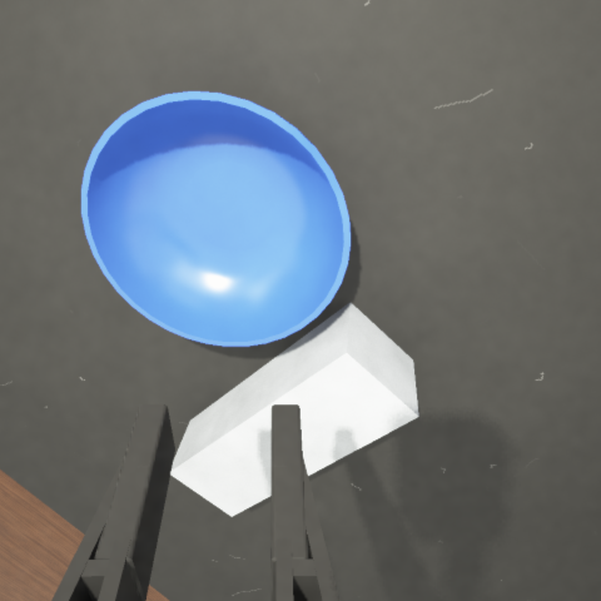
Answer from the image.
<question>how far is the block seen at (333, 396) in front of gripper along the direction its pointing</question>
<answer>About 91 mm.</answer>
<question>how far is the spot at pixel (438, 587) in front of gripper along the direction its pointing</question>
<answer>About 109 mm.</answer>
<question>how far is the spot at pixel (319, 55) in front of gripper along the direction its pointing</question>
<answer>About 147 mm.</answer>
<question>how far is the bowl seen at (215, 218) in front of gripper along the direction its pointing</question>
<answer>About 148 mm.</answer>
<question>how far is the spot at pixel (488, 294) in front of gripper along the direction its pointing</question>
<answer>About 125 mm.</answer>
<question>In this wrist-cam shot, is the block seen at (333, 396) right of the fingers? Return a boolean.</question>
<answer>true</answer>
